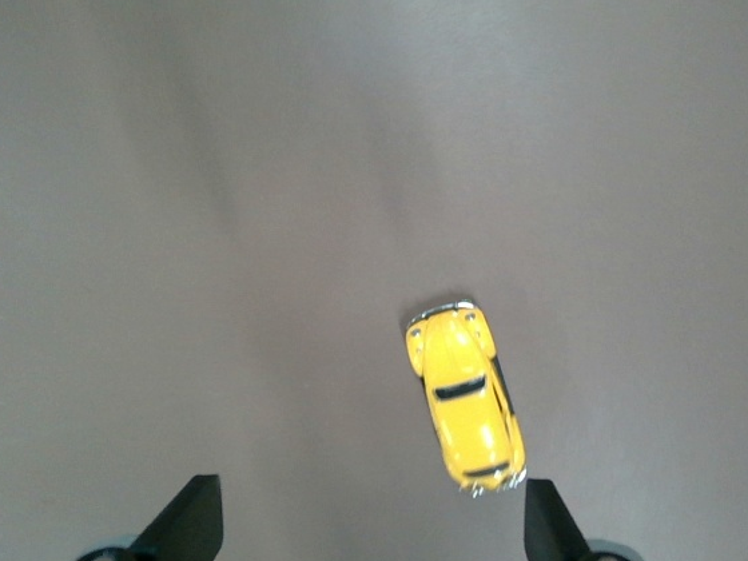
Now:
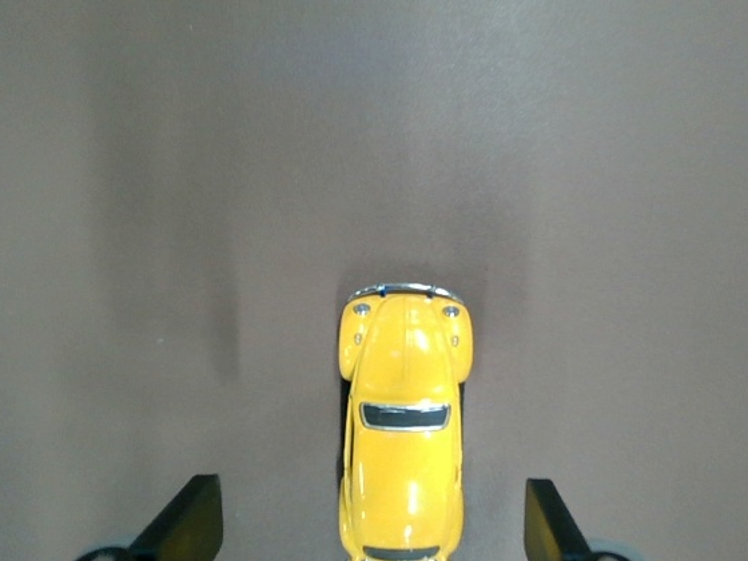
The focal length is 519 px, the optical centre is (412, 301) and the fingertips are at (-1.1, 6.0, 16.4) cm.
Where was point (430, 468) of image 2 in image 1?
[487, 415]
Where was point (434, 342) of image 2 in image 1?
[465, 338]
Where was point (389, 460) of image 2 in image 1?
[460, 418]
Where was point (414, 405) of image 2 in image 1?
[465, 380]
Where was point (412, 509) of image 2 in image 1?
[486, 443]
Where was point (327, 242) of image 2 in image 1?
[384, 297]
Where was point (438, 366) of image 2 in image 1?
[471, 352]
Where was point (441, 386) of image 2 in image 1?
[477, 364]
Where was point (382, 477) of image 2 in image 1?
[460, 429]
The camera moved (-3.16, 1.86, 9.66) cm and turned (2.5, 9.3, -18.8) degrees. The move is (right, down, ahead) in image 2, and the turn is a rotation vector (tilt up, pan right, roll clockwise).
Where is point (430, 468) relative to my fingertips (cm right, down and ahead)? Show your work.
Same point in image 1: (487, 415)
Lens distortion: small
With the camera's turn undone = (487, 415) rotated by (-2.5, -9.3, 18.8) degrees = (359, 443)
Shift in x = 359 − 430 = -71 px
Pixels from centre = 359 − 412 = -53 px
Depth = (focal length × move right − pixels from centre × move ahead) / shift = (519 × (-3.16) − (-53) × 9.66) / (-71) = (-1640.04 − (-511.98)) / (-71) = -1128.06 / (-71) = 15.9 cm
Right of the camera = (x − centre x) × depth / focal length = (430 − 412) × 15.9 / 519 = 0.6 cm
Down from the camera = (y − centre y) × depth / focal length = (468 − 301) × 15.9 / 519 = 5.1 cm
From the fingertips = (right, down, depth) − fingertips = (0.6, 5.1, 15.9) − (-1.1, 6.0, 16.4) = (1.7, -0.9, -0.5) cm
Between the fingers? yes
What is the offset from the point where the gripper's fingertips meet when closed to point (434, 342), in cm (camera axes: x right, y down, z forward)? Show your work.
Same point in image 1: (465, 338)
Lens distortion: small
With the camera's turn undone = (465, 338) rotated by (-2.5, -9.3, 18.8) degrees = (364, 362)
Shift in x = 364 − 434 = -70 px
Pixels from centre = 364 − 412 = -48 px
Depth = (focal length × move right − pixels from centre × move ahead) / shift = (519 × (-3.16) − (-48) × 9.66) / (-70) = (-1640.04 − (-463.68)) / (-70) = -1176.36 / (-70) = 16.8 cm
Right of the camera = (x − centre x) × depth / focal length = (434 − 412) × 16.8 / 519 = 0.7 cm
Down from the camera = (y − centre y) × depth / focal length = (342 − 301) × 16.8 / 519 = 1.3 cm
From the fingertips = (right, down, depth) − fingertips = (0.7, 1.3, 16.8) − (-1.1, 6.0, 16.4) = (1.8, -4.7, 0.4) cm
Between the fingers? no
